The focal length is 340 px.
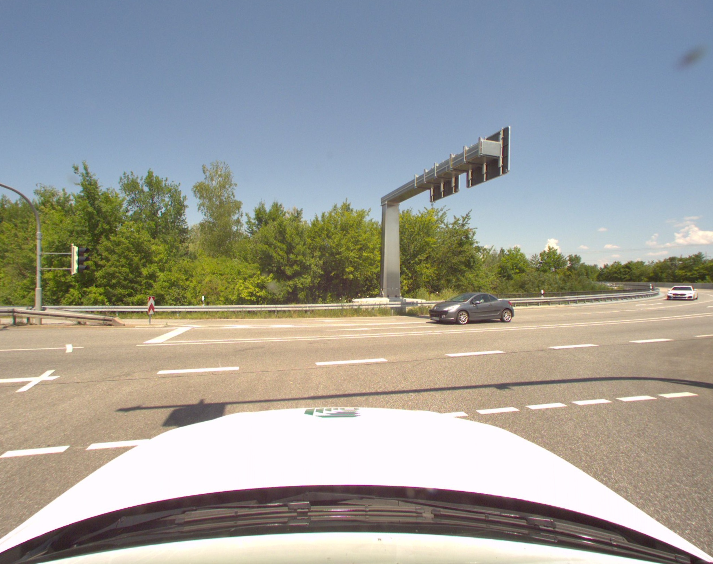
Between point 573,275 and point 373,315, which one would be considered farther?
point 573,275

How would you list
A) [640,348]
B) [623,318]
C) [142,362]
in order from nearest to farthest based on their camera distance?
1. [142,362]
2. [640,348]
3. [623,318]

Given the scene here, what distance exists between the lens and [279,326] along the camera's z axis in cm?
1407

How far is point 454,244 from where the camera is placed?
28.8 metres

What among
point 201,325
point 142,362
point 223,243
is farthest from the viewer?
point 223,243

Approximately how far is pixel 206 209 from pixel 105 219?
28.6 feet

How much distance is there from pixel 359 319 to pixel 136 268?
50.3 feet

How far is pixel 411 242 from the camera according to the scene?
94.5 feet

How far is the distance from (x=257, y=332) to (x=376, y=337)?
14.3ft

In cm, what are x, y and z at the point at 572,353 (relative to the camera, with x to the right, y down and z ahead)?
(466, 154, 783)

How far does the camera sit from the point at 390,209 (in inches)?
937

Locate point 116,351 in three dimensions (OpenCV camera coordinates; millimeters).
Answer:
(-5877, 1675, 7738)

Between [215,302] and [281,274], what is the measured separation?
4.75 m

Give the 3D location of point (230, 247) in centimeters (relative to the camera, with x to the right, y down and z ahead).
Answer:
(-1256, -339, 3238)

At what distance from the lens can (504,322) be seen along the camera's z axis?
52.0ft

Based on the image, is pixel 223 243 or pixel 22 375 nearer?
pixel 22 375

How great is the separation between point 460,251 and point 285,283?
63.9 ft

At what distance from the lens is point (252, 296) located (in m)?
22.4

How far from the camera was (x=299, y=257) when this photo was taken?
70.9 ft

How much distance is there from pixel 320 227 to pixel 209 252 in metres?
14.0

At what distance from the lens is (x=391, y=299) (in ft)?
76.6

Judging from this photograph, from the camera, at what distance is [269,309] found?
777 inches
